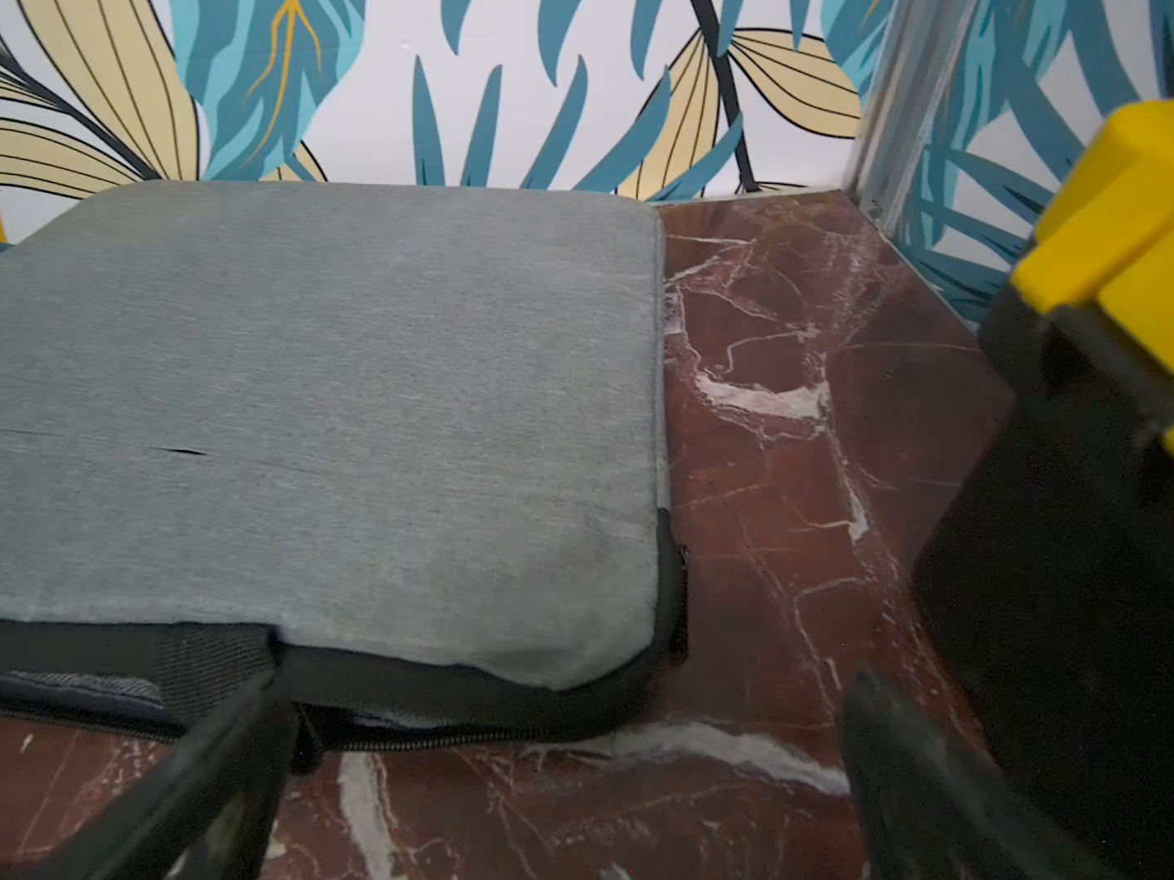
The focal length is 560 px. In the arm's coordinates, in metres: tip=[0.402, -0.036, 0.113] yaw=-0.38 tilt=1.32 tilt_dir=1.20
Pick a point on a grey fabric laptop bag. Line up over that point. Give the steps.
Grey fabric laptop bag: pixel (271, 424)
Where the gripper would land: (577, 849)
Gap right in the picture ≈ -0.125 m
Gap up in the picture ≈ 0.125 m
Picture right, in the arm's axes = (cos(yaw), sin(yaw)) = (cos(-0.38), sin(-0.38)) = (0.929, -0.371)
Picture up, in the arm's axes = (-sin(yaw), cos(yaw)) = (0.371, 0.929)
Move = gap right · picture right + gap up · picture up = -0.125 · (0.929, -0.371) + 0.125 · (0.371, 0.929) = (-0.070, 0.163) m
Goal = tip + move = (0.402, -0.036) + (-0.070, 0.163) = (0.332, 0.127) m
Distance to move = √((-0.070)² + 0.163²) = 0.177 m
Already lined up (within 0.02 m)? 0.177 ≥ 0.02, so no
